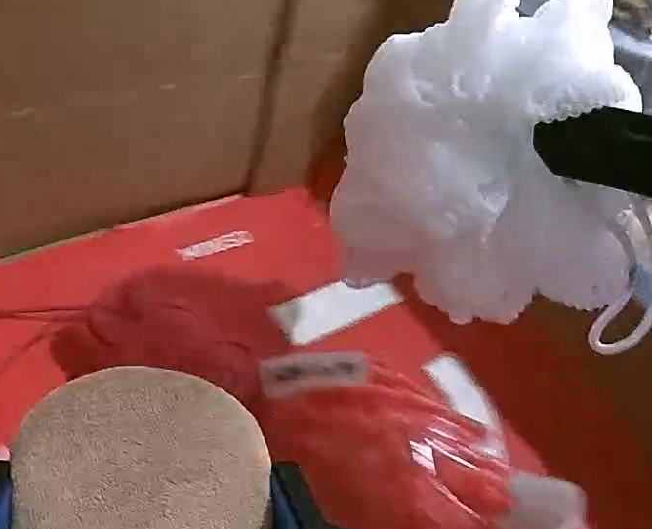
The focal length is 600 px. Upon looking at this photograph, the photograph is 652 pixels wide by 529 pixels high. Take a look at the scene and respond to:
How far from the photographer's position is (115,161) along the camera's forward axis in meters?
0.225

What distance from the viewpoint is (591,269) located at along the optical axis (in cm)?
13.5

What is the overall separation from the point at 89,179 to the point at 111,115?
0.096 ft

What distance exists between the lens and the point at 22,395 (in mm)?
180

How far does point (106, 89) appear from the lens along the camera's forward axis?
0.654 ft

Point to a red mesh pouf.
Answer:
(389, 453)

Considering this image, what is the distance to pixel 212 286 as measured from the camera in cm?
24.7

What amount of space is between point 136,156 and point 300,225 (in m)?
0.092

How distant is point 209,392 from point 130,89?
13.4cm

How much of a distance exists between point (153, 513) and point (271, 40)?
194 mm

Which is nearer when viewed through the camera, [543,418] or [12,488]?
[12,488]

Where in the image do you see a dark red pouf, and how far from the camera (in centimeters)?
(175, 316), 19.2 centimeters

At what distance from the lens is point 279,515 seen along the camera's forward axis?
0.337 feet

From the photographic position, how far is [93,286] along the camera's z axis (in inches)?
8.82

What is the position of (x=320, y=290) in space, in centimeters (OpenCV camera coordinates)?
(-0.2, 1.1, 26.9)

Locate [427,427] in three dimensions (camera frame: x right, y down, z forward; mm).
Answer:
(30, 44, 165)

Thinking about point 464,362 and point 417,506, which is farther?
point 464,362

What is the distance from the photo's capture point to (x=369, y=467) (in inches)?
6.15

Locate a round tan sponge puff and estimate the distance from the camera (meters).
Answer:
(141, 492), 0.100 meters

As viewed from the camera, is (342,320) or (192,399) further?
(342,320)
